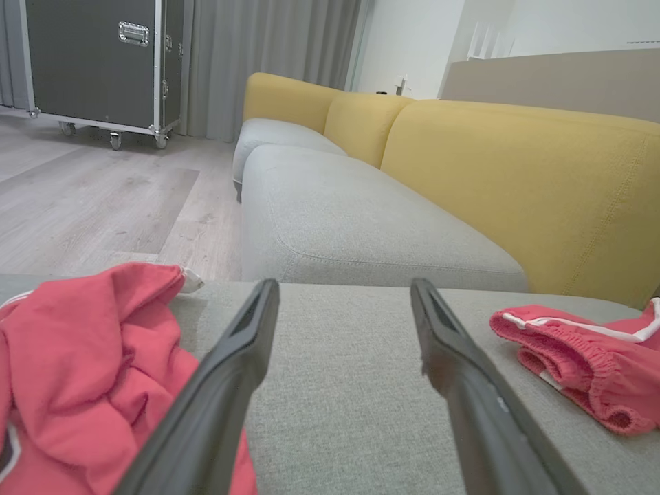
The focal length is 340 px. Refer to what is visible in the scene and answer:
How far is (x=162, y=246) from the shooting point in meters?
1.136

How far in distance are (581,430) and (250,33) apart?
3.465 meters

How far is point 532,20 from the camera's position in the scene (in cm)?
150.0

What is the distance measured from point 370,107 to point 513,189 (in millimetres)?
1127

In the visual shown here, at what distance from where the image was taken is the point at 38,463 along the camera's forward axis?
0.133 m

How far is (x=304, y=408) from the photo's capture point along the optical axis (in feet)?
0.666

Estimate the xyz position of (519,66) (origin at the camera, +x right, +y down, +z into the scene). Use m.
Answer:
(0.712, -0.682, 1.246)

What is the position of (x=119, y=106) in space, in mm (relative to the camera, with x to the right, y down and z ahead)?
(-1254, -845, 2060)

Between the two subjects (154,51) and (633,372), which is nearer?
(633,372)

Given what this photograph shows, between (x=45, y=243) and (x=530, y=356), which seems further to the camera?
(x=45, y=243)

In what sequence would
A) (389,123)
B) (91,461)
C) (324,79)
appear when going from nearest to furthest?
(91,461), (389,123), (324,79)

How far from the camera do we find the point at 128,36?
6.326ft

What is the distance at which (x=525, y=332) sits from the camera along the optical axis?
0.278 m

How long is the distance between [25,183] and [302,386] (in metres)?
1.743

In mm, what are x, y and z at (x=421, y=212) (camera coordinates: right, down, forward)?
(222, -85, 808)

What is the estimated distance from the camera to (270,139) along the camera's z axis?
1.595 m

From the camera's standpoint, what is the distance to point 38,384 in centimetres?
15.2

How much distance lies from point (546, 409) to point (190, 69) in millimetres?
3444

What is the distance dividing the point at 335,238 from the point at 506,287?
1.201 ft

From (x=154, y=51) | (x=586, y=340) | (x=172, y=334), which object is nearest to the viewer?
(x=172, y=334)

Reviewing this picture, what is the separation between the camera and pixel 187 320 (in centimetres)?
26.6

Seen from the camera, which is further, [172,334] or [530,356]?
[530,356]

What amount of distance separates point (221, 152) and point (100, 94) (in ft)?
2.824
